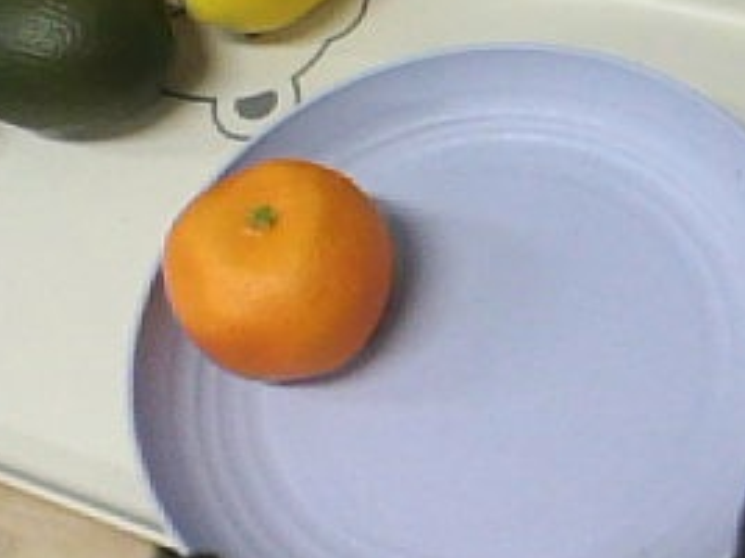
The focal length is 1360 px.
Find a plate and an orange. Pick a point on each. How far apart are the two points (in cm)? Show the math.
Plate: at (518, 481), depth ~ 43.2 cm
Orange: at (279, 259), depth ~ 41.1 cm
Offset across the image ~ 10.1 cm
Depth offset = 43.2 - 41.1 = 2.1 cm
Distance = sqrt(offset across the image**2 + depth offset**2) = sqrt(10.1**2 + 2.1**2) = 10.3 cm
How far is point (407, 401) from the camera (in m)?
0.451
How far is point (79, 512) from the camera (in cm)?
44.0
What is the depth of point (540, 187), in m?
0.482
